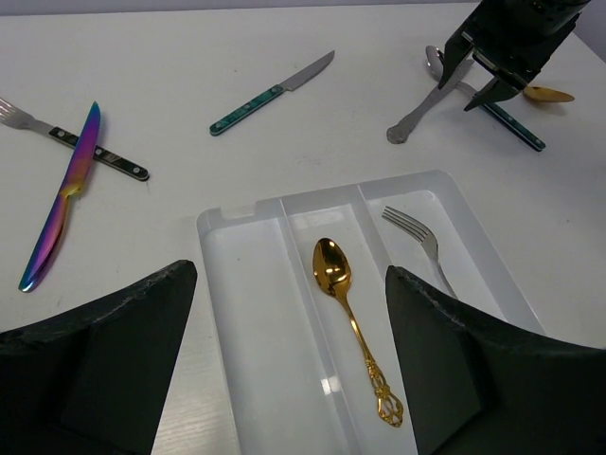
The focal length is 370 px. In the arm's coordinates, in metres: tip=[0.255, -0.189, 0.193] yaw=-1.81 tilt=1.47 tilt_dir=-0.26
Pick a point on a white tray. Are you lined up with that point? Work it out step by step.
White tray: pixel (301, 395)
Going straight down, the gripper lands at: (260, 372)
Error right in the picture ≈ 0.034 m
Error up in the picture ≈ -0.015 m
Picture right, in the arm's axes = (cos(yaw), sin(yaw)) = (cos(-1.81), sin(-1.81)) = (-0.237, -0.972)
Picture up, in the arm's axes = (-sin(yaw), cos(yaw)) = (0.972, -0.237)
Move = error right × picture right + error up × picture up = 0.034 × (-0.237, -0.972) + (-0.015) × (0.972, -0.237) = (-0.023, -0.029) m
Target = tip + move = (0.255, -0.189) + (-0.023, -0.029) = (0.232, -0.218) m
Distance to move = √((-0.023)² + (-0.029)²) = 0.037 m
Lined up (within 0.02 m)? 0.037 ≥ 0.02, so no
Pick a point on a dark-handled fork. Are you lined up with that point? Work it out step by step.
Dark-handled fork: pixel (13, 118)
Going straight down, the gripper lands at: (260, 372)
Error right in the picture ≈ -0.281 m
Error up in the picture ≈ 0.248 m
Picture right, in the arm's axes = (cos(yaw), sin(yaw)) = (cos(-1.81), sin(-1.81)) = (-0.237, -0.972)
Picture up, in the arm's axes = (-sin(yaw), cos(yaw)) = (0.972, -0.237)
Move = error right × picture right + error up × picture up = -0.281 × (-0.237, -0.972) + 0.248 × (0.972, -0.237) = (0.308, 0.214) m
Target = tip + move = (0.255, -0.189) + (0.308, 0.214) = (0.563, 0.025) m
Distance to move = √(0.308² + 0.214²) = 0.375 m
Lined up (within 0.02 m)? 0.375 ≥ 0.02, so no
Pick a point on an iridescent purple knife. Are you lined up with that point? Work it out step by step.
Iridescent purple knife: pixel (74, 179)
Going straight down, the gripper lands at: (260, 372)
Error right in the picture ≈ -0.191 m
Error up in the picture ≈ 0.168 m
Picture right, in the arm's axes = (cos(yaw), sin(yaw)) = (cos(-1.81), sin(-1.81)) = (-0.237, -0.972)
Picture up, in the arm's axes = (-sin(yaw), cos(yaw)) = (0.972, -0.237)
Move = error right × picture right + error up × picture up = -0.191 × (-0.237, -0.972) + 0.168 × (0.972, -0.237) = (0.209, 0.146) m
Target = tip + move = (0.255, -0.189) + (0.209, 0.146) = (0.464, -0.043) m
Distance to move = √(0.209² + 0.146²) = 0.255 m
Lined up (within 0.02 m)? 0.255 ≥ 0.02, so no
